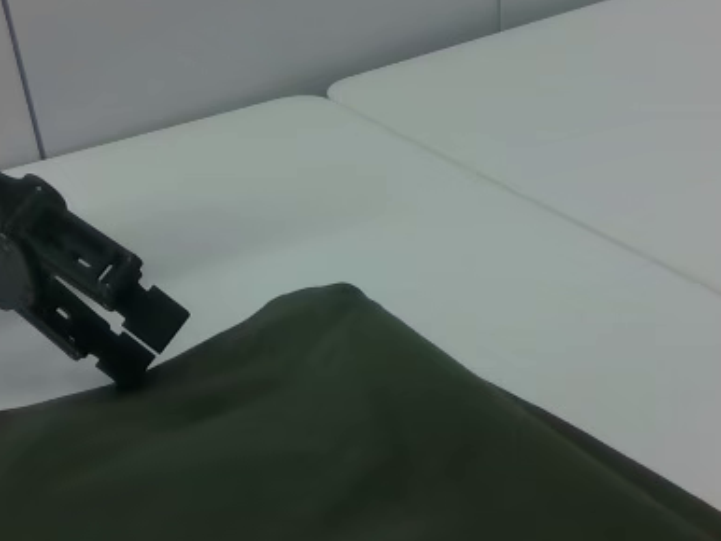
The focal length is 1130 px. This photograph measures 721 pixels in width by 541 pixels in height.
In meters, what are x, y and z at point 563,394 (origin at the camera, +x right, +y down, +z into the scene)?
(0.082, 0.050, 0.462)

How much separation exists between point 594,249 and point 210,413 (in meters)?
0.221

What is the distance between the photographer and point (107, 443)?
45.4cm

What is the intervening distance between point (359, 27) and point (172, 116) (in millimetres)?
162

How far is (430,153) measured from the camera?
0.707 m

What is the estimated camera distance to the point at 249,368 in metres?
0.494

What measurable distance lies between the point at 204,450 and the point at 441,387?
101 millimetres

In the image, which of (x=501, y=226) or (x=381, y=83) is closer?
(x=501, y=226)

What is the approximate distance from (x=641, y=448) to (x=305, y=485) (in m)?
0.126

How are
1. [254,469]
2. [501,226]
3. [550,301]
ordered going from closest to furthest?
[254,469] < [550,301] < [501,226]

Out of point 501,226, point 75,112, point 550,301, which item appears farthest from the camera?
point 75,112

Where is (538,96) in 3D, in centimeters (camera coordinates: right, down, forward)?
(12.1, -11.9, 78.0)

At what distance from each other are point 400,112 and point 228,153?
0.123 m

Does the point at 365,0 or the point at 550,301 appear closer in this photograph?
the point at 550,301

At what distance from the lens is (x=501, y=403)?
456 millimetres

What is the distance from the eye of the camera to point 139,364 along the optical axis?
49.8cm

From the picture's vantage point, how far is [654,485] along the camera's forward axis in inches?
15.97

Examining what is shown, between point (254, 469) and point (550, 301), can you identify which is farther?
point (550, 301)

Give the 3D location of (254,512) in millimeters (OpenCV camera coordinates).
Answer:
(-38, 88, 408)

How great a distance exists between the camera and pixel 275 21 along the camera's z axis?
0.819 m

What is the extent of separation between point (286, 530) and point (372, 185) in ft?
1.016

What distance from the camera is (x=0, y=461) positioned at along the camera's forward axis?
17.67 inches

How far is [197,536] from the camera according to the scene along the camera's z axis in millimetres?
399
